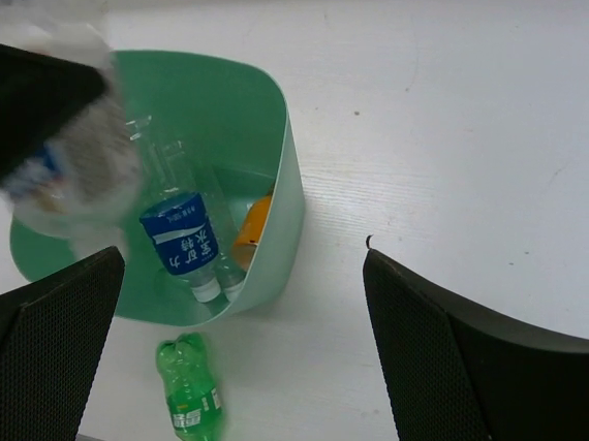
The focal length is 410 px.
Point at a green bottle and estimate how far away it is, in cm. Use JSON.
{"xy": [192, 398], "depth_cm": 46.3}
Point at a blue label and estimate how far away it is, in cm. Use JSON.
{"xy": [177, 223], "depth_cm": 40.5}
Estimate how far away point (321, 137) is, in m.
0.555
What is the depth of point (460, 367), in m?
0.079
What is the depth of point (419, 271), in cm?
49.3
